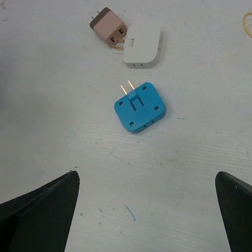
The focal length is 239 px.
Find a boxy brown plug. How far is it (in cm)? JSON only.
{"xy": [109, 27], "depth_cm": 35.5}
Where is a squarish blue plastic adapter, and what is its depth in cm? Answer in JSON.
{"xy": [139, 108], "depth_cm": 32.8}
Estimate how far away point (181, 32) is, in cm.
34.8
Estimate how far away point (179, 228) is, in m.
0.299
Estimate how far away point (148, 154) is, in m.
0.329
